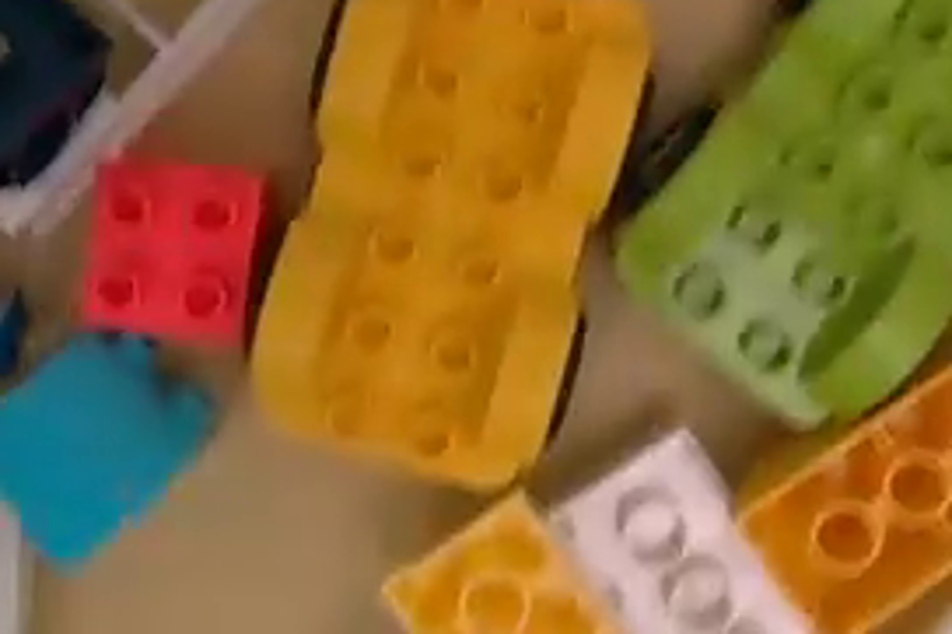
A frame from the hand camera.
Query: To crop the yellow car at pixel (467, 96) out of this picture while leaving the white brick at pixel (705, 607) in, which edge, right or left, should the crop come from? Return JSON.
Result: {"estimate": "left"}
Query: Which horizontal direction in the image must a gripper holding the green car at pixel (866, 145) go to deliver it to the small coral brick at pixel (173, 257), left or right? Return JSON.
Result: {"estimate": "left"}
Query: If a zoomed-in crop is centered on the green car at pixel (866, 145) and I want it on the small coral brick at pixel (173, 257) instead, which way do I slide the crop, right or left? Return JSON.
Result: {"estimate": "left"}
Query: Which side of the orange brick at pixel (918, 495) would you tap to send it away from the middle of the picture, left or right? Return JSON.
Result: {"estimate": "left"}
